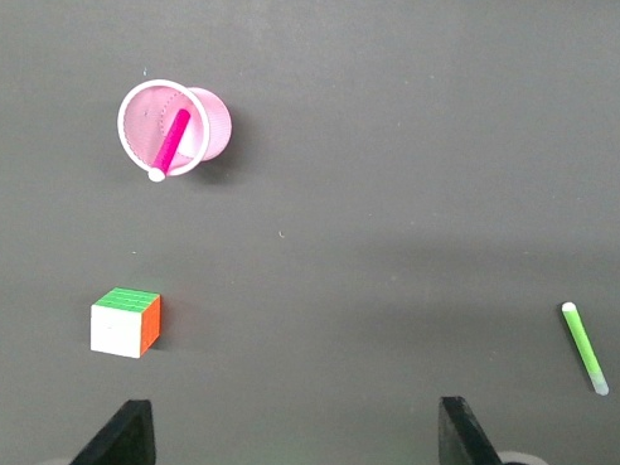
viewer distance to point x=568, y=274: 57cm
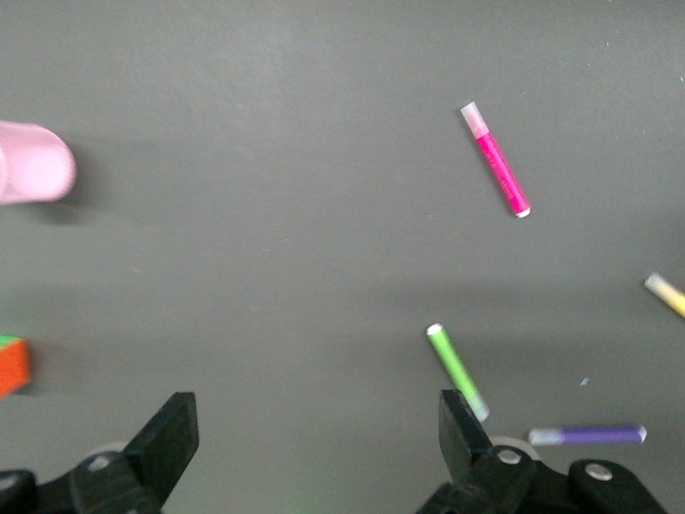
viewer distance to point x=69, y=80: 44cm
